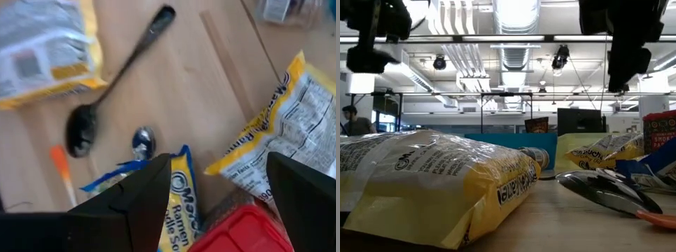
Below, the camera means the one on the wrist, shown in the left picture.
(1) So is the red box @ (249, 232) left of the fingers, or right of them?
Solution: Pretty sure it's right.
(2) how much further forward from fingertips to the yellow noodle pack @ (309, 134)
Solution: About 0.059 metres.
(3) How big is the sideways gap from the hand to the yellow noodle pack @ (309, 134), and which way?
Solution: That's 0.068 metres to the right.
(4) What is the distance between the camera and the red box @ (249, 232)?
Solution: 0.150 metres or so.
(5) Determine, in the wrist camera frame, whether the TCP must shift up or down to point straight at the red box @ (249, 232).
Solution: Head down to aim at the red box @ (249, 232).
